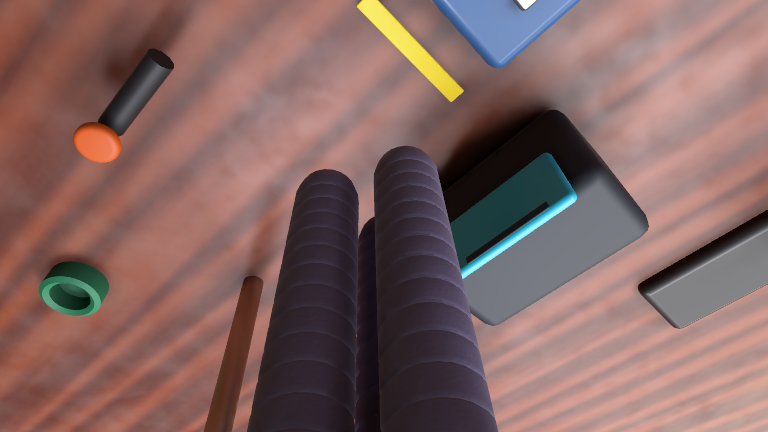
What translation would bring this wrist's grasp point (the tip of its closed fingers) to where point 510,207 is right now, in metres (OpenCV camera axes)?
(0.081, 0.002, 0.161)

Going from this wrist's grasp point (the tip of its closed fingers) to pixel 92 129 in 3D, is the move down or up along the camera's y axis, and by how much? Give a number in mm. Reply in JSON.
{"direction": "up", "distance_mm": 44}

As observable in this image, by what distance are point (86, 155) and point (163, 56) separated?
78 millimetres

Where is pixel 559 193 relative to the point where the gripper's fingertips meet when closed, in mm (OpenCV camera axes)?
(102, -6, 136)

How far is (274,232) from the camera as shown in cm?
40.4

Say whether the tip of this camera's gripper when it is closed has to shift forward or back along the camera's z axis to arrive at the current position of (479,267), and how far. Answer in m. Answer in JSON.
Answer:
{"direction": "forward", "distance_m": 0.161}

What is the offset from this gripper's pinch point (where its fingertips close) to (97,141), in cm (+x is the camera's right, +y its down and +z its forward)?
(-16.8, -3.7, 15.2)

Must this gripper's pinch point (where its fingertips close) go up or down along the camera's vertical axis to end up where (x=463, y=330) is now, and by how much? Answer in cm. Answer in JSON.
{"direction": "down", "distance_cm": 2.5}

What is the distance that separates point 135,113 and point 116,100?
0.040 ft

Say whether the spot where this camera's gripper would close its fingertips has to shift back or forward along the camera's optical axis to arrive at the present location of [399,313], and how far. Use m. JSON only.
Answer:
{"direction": "back", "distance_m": 0.060}

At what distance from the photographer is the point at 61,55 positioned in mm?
311

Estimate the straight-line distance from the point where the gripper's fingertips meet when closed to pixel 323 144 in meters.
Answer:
0.225

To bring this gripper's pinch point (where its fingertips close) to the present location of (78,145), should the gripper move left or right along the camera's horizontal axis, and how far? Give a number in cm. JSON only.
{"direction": "left", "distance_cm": 18.0}

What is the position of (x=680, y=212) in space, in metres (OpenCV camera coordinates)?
(0.247, -0.003, 0.409)

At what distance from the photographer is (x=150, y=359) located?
1.622 ft

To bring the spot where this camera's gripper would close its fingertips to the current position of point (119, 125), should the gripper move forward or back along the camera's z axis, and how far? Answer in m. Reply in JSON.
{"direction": "forward", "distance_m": 0.159}

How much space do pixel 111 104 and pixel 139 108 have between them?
16 millimetres

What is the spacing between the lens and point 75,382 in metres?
0.512

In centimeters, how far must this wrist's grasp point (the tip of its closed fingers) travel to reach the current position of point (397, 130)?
21.9

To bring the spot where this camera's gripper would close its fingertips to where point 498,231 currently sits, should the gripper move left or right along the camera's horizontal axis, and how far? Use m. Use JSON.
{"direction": "right", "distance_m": 0.072}
